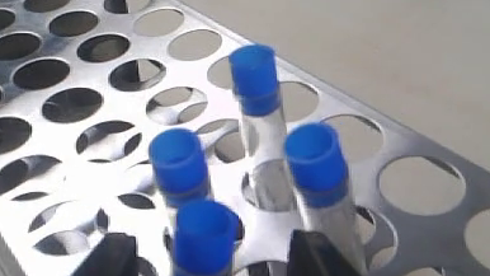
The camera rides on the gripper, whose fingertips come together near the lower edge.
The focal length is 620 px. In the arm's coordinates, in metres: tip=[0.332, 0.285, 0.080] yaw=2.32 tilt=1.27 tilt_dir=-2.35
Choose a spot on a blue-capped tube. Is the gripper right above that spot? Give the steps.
Blue-capped tube: at (317, 165)
Spot straight below the gripper: (213, 275)
Error right in the picture ≈ 0.021 m
Error up in the picture ≈ 0.014 m
Picture right, in the arm's axes = (cos(yaw), sin(yaw)) = (cos(2.32), sin(2.32)) = (-0.681, 0.732)
Picture up, in the arm's axes = (-sin(yaw), cos(yaw)) = (-0.732, -0.681)
Move = error right × picture right + error up × picture up = 0.021 × (-0.681, 0.732) + 0.014 × (-0.732, -0.681) = (-0.025, 0.006) m
Goal = tip + move = (0.332, 0.285) + (-0.025, 0.006) = (0.307, 0.291) m
Length of the move = √((-0.025)² + 0.006²) = 0.026 m
Lined up (within 0.02 m)? 0.026 ≥ 0.02, so no
